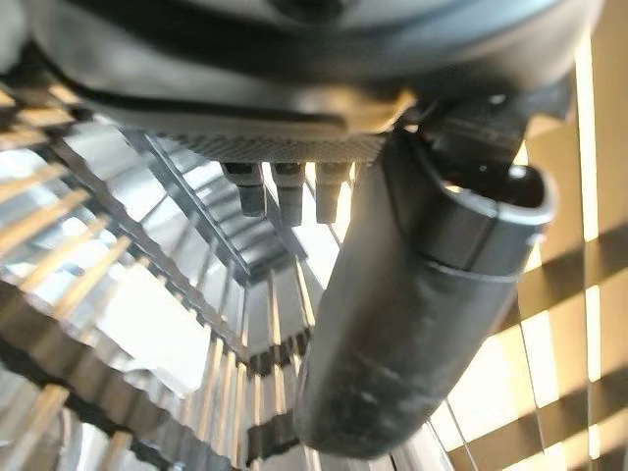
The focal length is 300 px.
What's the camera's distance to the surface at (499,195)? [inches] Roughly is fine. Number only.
2

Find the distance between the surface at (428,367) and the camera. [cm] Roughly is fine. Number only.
6

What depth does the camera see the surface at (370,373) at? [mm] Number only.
61

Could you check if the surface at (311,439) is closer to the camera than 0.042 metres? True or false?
false

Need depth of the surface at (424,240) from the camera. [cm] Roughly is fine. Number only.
5

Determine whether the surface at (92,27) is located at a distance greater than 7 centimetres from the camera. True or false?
false

